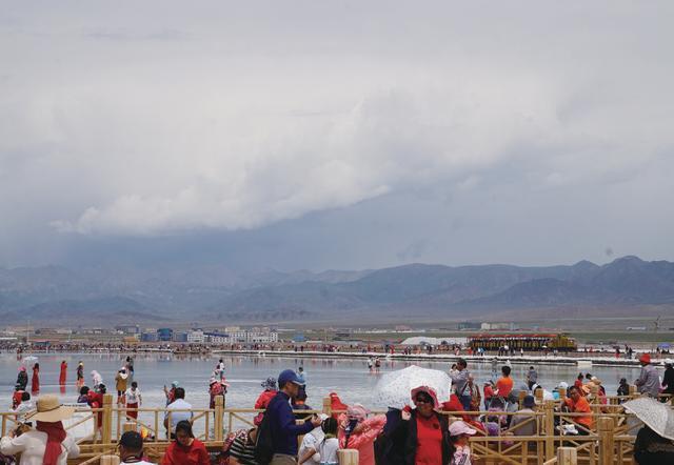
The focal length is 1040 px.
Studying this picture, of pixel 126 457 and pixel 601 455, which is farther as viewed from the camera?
pixel 601 455

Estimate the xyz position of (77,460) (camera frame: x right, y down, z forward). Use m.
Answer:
(-4.36, 3.83, 17.50)

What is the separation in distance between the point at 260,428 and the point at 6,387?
167 feet

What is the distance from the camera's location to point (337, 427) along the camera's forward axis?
1184 cm

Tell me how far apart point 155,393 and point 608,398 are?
103 ft

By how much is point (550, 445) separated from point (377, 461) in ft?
17.9

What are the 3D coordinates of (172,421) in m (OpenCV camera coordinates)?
(-2.92, 3.35, 18.45)

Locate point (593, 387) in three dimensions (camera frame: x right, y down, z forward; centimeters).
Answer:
(554, 335, 2248)

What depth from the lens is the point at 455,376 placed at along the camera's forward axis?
19.8 metres

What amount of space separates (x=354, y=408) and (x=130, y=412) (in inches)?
518

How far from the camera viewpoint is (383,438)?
392 inches

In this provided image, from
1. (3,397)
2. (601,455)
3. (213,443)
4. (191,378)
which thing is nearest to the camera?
(601,455)

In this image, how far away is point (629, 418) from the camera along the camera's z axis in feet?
48.7

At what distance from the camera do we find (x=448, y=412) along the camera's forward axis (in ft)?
37.5

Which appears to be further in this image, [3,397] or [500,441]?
[3,397]

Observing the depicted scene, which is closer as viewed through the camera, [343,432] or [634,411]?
[634,411]

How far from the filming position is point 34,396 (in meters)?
43.3

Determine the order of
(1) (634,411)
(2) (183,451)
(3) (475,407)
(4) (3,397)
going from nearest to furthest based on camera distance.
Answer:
1. (1) (634,411)
2. (2) (183,451)
3. (3) (475,407)
4. (4) (3,397)

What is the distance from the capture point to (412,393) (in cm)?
987

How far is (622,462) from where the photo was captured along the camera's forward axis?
14.9m

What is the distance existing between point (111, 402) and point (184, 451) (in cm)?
621

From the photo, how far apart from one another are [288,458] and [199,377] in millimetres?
62715

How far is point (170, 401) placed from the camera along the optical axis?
2133cm
